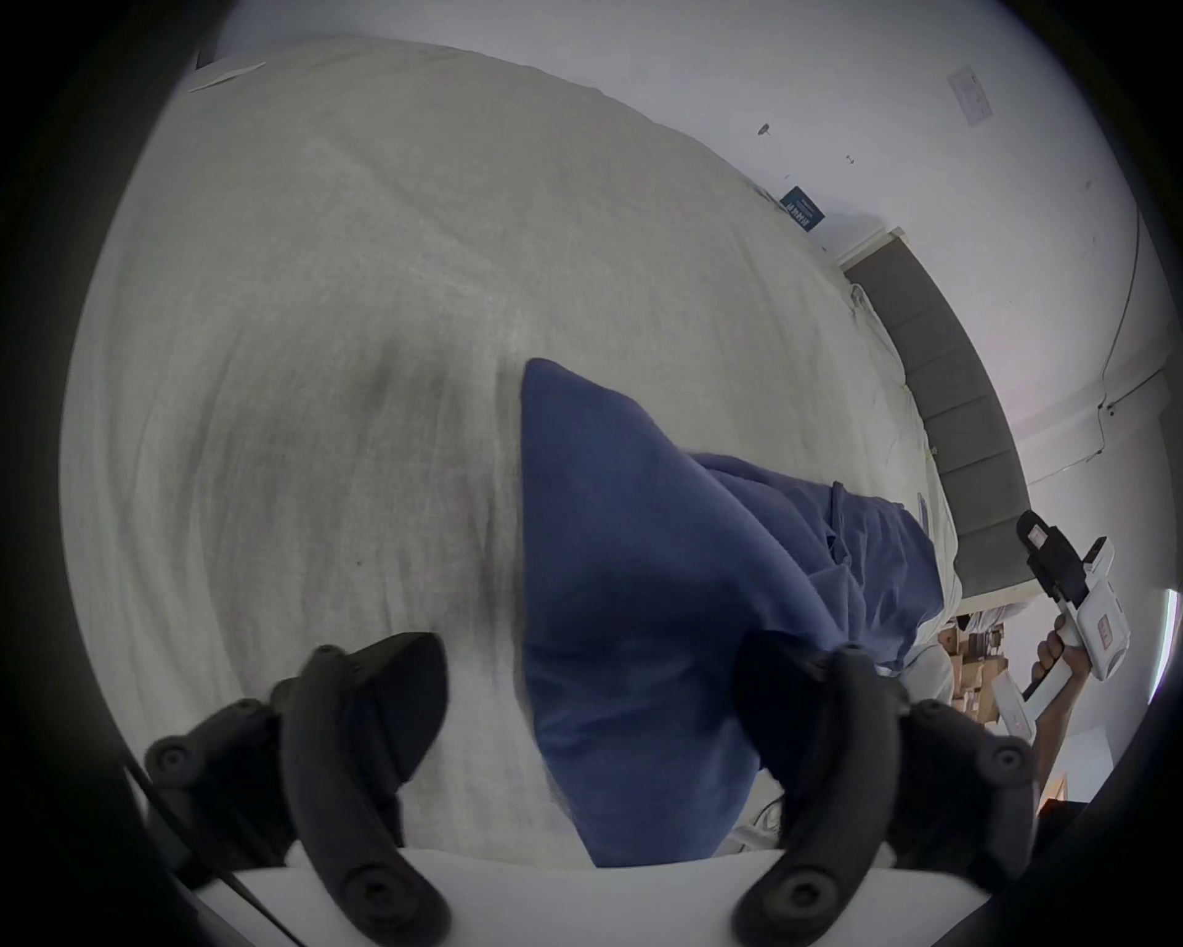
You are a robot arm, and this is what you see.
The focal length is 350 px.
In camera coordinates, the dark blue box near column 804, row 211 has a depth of 78 cm.
